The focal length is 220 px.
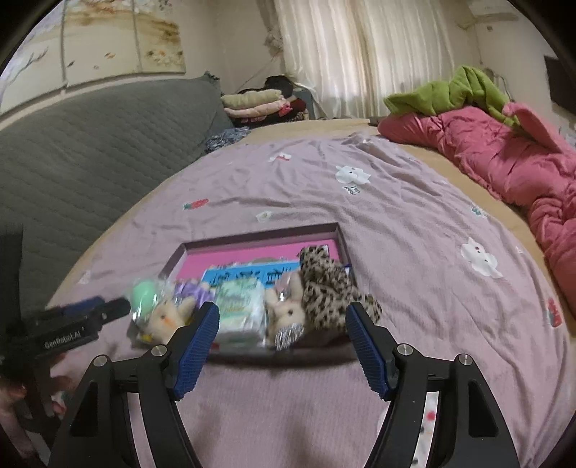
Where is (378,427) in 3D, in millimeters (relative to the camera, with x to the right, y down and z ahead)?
(86, 165, 139)

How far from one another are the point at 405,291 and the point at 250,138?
51.76 inches

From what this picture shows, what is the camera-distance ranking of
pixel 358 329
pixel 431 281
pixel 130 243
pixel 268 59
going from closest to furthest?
pixel 358 329, pixel 431 281, pixel 130 243, pixel 268 59

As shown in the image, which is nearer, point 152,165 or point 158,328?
point 158,328

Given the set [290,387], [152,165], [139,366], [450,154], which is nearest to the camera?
[139,366]

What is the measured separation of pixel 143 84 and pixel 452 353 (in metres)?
1.457

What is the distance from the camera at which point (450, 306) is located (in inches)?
8.65

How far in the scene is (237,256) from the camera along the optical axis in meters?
0.383

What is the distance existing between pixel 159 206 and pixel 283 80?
7.800 ft

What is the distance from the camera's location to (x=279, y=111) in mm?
1592

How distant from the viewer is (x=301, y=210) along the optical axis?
444 mm

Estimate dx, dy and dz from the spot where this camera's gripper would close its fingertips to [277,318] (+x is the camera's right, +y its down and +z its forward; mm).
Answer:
(-7, 30, 70)

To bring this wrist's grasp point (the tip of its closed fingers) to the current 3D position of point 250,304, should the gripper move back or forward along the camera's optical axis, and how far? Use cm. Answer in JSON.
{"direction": "forward", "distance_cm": 9.2}

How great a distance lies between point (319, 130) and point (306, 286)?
1175 mm

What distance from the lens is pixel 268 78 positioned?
211.4 centimetres

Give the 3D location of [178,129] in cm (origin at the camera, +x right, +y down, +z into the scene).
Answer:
(-58.2, -65.0, 100.5)

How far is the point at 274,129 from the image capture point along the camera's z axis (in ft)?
4.520

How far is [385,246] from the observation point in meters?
0.324

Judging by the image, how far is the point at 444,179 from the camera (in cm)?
48.7

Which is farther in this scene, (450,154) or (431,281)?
(450,154)

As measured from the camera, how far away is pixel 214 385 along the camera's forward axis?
20.2 cm

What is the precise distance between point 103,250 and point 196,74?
185.1 centimetres

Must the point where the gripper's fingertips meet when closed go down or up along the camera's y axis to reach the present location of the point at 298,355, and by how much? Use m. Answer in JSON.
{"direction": "down", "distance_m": 0.066}

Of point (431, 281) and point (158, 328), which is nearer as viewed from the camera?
point (158, 328)

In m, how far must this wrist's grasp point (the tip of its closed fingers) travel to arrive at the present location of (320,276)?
0.088

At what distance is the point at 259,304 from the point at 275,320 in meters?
0.032

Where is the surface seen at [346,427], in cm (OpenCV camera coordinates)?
(5.7, 16.6, 14.8)
